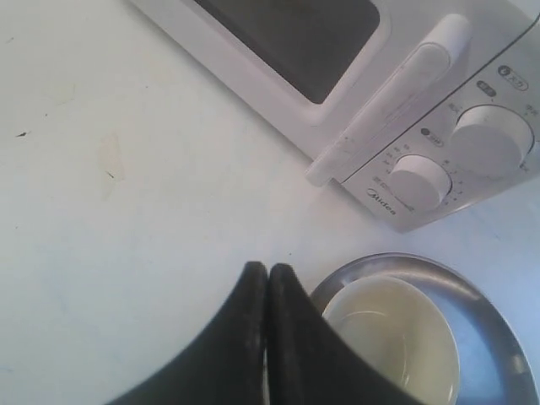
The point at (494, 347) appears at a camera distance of 15.0 in.
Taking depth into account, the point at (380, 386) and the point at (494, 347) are 15.2 in apart.
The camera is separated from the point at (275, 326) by 3.7 in.
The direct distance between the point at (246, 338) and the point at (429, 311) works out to 12.4 in.
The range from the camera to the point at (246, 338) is 3.1 in.
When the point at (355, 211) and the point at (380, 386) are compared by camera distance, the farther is the point at (355, 211).
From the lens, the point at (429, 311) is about 13.8 in away.
